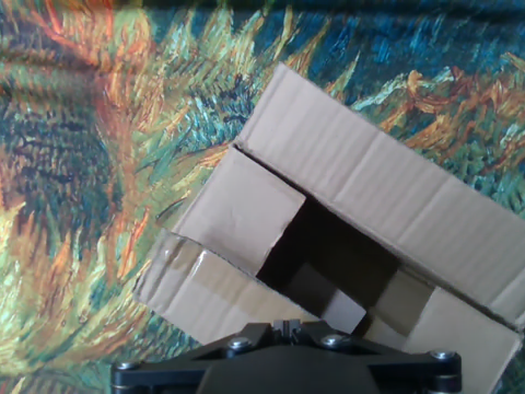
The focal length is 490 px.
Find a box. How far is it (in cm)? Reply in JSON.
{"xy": [325, 204], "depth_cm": 29.2}
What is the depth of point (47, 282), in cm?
43.5
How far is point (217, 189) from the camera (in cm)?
29.3
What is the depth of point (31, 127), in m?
0.444
